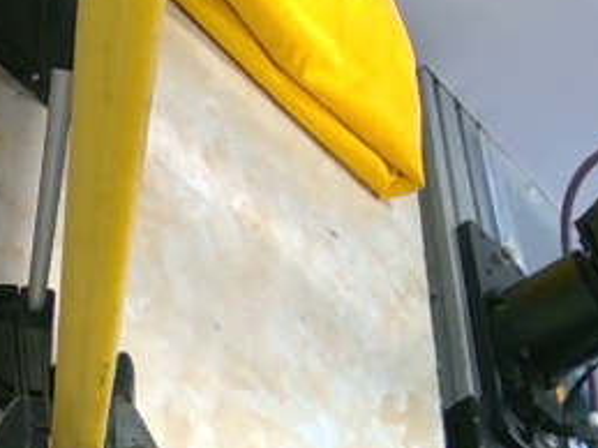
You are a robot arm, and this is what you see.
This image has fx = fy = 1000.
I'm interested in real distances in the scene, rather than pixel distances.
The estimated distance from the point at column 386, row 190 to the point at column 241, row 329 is 9.2 in.
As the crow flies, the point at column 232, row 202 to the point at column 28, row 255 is 6.2 in.
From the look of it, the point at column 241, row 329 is 16.4 in from the camera.
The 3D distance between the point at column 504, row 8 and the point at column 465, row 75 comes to 2.5 in.
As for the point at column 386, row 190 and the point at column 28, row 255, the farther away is the point at column 386, row 190.
